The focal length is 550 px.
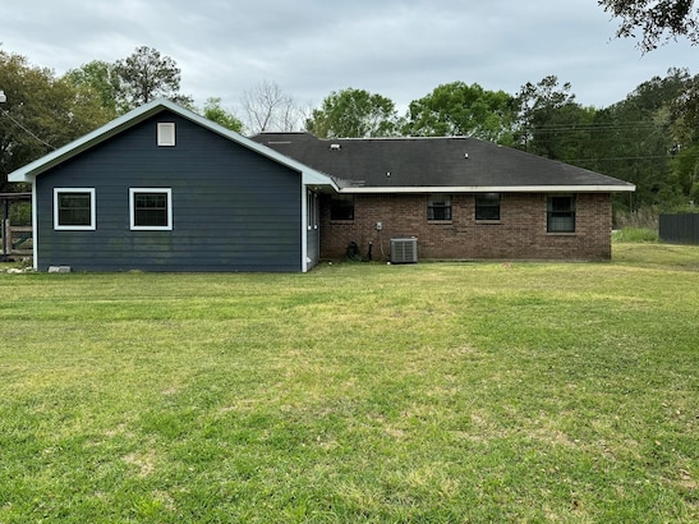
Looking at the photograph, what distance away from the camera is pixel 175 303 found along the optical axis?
27.9 feet

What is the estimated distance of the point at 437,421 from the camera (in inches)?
146

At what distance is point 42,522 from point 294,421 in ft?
5.22

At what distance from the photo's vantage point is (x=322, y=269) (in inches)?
574

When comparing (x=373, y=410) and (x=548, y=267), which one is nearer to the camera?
(x=373, y=410)

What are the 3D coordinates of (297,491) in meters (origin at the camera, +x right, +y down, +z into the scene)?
(-0.27, 1.16, 2.79)

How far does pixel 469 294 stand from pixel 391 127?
3666 cm

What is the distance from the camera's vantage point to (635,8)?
7530 millimetres

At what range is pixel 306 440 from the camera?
340cm

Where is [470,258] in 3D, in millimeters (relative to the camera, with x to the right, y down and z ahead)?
(3834, -112, 17440)

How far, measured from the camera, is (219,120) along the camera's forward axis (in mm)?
41012

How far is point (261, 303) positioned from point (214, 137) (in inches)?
250

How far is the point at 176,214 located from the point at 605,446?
11890 millimetres

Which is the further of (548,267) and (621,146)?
(621,146)

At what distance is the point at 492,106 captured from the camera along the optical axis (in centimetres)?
4481

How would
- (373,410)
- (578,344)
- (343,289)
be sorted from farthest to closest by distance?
1. (343,289)
2. (578,344)
3. (373,410)

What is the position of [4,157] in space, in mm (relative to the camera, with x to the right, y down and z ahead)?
(-18717, -5650, 28752)

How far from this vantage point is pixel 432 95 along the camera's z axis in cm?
4301

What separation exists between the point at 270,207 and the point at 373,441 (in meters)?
10.6

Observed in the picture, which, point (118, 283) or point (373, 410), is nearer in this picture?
point (373, 410)

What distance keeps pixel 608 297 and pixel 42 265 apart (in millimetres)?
12786

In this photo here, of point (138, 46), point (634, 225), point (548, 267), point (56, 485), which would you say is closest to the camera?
point (56, 485)

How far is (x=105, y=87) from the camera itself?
43043 mm
